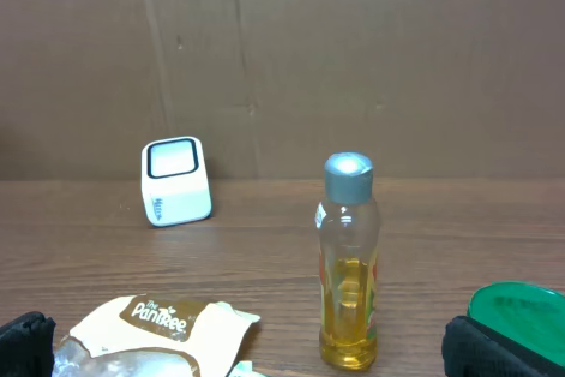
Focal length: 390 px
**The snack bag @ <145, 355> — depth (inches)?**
It's 12 in away.

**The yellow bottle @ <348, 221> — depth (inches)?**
It's 10 in away.

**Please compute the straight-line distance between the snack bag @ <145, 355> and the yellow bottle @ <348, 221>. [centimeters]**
19 cm

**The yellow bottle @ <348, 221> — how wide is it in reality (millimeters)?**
It measures about 37 mm.

